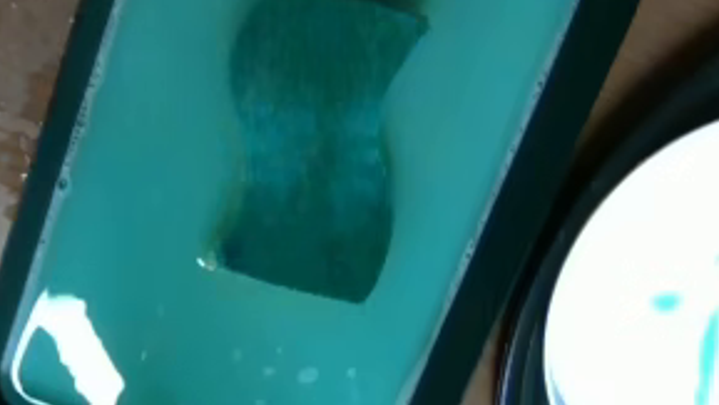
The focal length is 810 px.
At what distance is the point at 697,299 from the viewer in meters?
0.37

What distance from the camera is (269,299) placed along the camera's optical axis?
34.2 cm

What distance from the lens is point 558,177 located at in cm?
34.9

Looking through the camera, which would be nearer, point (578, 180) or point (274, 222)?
point (274, 222)

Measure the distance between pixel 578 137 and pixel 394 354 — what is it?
117 mm

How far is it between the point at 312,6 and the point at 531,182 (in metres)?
0.12

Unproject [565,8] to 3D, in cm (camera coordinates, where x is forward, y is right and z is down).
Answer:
(33.8, 7.9, -7.6)

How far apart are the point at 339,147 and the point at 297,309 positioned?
7.6cm

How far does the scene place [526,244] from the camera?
0.35 meters

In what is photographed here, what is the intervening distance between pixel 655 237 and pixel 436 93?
111 millimetres

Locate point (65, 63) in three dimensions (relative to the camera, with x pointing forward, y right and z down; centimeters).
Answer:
(31.0, -11.7, -5.6)

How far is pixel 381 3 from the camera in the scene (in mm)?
325

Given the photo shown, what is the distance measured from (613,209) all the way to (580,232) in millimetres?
16

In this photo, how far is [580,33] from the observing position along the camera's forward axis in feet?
1.12

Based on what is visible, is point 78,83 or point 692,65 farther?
point 692,65

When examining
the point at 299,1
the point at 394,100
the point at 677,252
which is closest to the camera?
the point at 299,1

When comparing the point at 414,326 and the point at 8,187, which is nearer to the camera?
the point at 8,187

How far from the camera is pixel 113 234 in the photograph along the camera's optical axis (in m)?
0.33

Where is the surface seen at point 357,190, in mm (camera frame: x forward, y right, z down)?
(319, -2, -5)

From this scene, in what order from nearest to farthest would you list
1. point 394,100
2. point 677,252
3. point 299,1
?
1. point 299,1
2. point 394,100
3. point 677,252

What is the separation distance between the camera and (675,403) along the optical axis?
378 mm

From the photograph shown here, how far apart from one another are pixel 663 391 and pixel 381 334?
0.415 ft

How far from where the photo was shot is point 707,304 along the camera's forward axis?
1.220 ft
